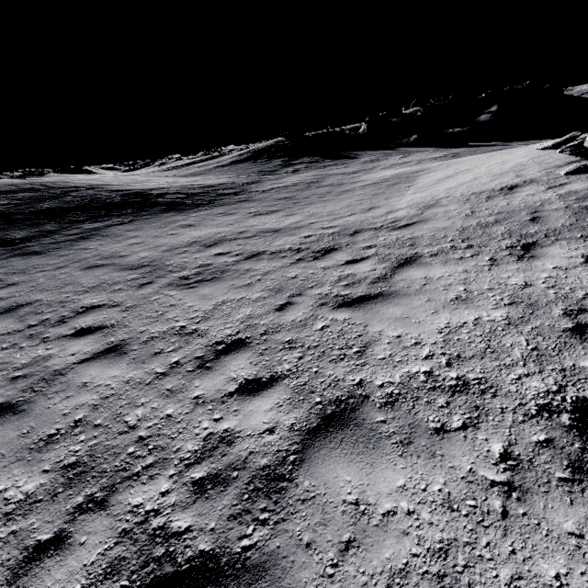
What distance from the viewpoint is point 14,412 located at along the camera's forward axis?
4016mm

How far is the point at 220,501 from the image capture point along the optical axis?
2592mm

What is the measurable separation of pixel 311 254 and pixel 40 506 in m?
6.42

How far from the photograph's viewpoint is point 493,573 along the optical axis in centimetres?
186

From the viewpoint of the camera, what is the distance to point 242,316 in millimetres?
5406

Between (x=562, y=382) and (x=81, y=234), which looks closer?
(x=562, y=382)

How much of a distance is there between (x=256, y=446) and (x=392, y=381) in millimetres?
1648

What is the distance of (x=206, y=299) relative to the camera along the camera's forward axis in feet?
20.6

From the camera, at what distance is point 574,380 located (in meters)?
2.91

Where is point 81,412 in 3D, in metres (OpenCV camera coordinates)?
(-2.78, 1.55, 3.85)

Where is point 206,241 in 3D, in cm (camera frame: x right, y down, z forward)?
(-301, -181, 1009)

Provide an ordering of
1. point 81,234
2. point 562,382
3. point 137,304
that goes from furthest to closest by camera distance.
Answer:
point 81,234 → point 137,304 → point 562,382

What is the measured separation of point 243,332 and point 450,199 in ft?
26.5

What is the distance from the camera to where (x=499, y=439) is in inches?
101

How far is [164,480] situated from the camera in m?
2.87

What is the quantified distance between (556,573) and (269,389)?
2.74 m

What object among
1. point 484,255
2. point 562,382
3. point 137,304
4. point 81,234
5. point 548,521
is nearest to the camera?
point 548,521

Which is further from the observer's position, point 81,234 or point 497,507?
point 81,234

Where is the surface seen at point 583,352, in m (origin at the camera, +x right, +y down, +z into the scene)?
(3.13, 0.63, 3.18)

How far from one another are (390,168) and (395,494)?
19797 millimetres

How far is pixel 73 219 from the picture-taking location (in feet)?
47.8

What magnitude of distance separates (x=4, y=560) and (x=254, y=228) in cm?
960

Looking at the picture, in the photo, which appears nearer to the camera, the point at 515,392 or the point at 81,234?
the point at 515,392
